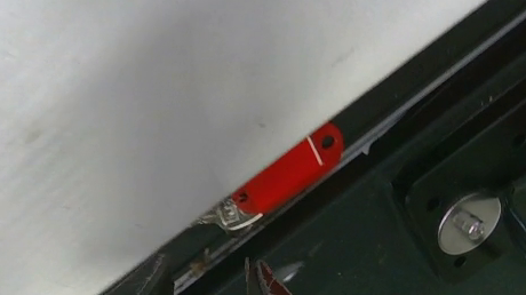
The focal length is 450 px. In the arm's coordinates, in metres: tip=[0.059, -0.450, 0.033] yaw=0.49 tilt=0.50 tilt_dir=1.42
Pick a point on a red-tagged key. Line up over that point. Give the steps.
Red-tagged key: at (311, 159)
Going straight down, the gripper lands at: (194, 236)
Error right in the image: about 0.045 m
Error up in the image: about 0.026 m
Image right, in the arm's axes = (cos(yaw), sin(yaw)) = (cos(0.49), sin(0.49)) = (0.882, 0.471)
Image up, in the arm's axes = (-sin(yaw), cos(yaw)) = (-0.471, 0.882)
Move = error right * image right + error up * image up = 0.045 * (0.882, 0.471) + 0.026 * (-0.471, 0.882) = (0.027, 0.044) m
Target = tip + move = (0.059, -0.450) + (0.027, 0.044) = (0.086, -0.406) m
Distance to move = sqrt(0.027^2 + 0.044^2) = 0.052 m
Lined up before the move (within 0.02 m)? 0.052 >= 0.02, so no
